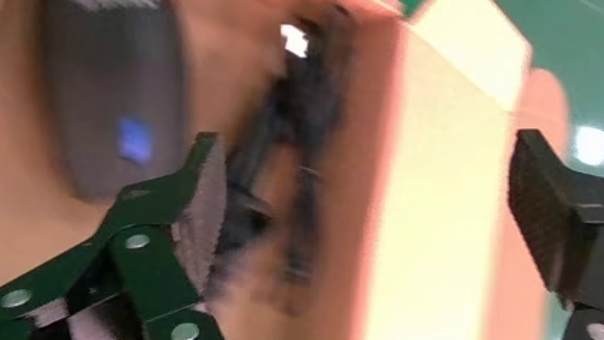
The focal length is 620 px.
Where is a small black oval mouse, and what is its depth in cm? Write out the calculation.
Position in the image: (110, 20)
Edge pixels: (45, 79), (183, 63)
Size in the image = √((183 - 45)² + (79 - 63)²) = 139 px
Physical size ≈ 5.5 cm
Depth = focal length · physical size / size in the image = 620 · 5.5 / 139 = 24.5 cm
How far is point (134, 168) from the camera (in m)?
0.25
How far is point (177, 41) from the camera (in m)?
0.27
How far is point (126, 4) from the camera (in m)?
0.25
